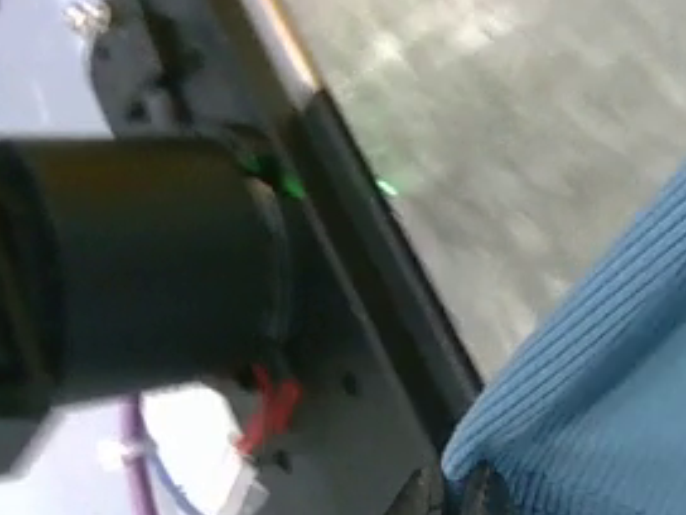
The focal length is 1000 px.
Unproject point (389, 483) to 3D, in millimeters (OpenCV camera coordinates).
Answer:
(11, 52, 226)

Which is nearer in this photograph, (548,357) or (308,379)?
(548,357)

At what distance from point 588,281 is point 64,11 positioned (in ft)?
0.891

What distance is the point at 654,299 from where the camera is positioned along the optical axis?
0.133 meters

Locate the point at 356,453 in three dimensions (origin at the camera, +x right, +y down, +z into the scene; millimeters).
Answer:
(3, 46, 235)

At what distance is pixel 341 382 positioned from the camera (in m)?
0.237

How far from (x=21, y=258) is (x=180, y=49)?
3.60 inches

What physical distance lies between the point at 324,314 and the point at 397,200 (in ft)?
0.105

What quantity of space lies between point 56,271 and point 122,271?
1.3 centimetres

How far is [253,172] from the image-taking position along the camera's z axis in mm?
248

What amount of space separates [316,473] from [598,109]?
0.394 ft

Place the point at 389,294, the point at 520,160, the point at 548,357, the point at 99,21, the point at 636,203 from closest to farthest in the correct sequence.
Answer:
the point at 548,357
the point at 636,203
the point at 520,160
the point at 389,294
the point at 99,21

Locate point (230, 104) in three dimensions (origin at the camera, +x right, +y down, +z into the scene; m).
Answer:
(-0.027, -0.038, 0.264)

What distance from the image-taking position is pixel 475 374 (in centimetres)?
21.4

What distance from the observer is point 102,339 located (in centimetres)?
21.9

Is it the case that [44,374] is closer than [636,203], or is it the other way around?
[636,203]

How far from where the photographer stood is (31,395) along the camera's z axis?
0.203m

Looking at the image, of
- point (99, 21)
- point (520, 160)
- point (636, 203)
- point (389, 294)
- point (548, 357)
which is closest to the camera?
point (548, 357)

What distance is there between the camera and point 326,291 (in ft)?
0.776

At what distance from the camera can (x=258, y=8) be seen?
10.51 inches

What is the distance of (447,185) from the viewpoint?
21.6 cm

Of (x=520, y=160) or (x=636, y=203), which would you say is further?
(x=520, y=160)
